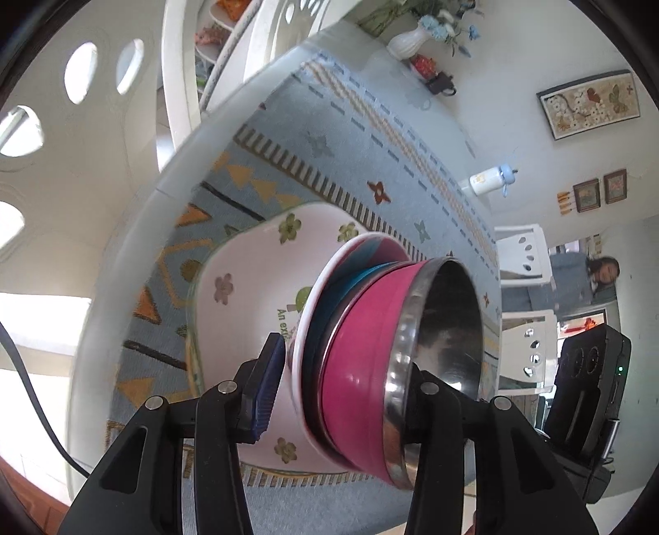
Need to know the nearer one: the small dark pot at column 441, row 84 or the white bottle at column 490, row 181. the white bottle
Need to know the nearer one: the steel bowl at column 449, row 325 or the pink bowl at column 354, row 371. the pink bowl
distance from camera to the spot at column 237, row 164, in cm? 19.8 centimeters
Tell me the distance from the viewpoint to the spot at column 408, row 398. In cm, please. 7.6 centimeters
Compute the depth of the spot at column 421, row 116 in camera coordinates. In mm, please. 532 millimeters
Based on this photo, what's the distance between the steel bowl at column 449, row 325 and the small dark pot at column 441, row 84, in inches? 38.7 inches
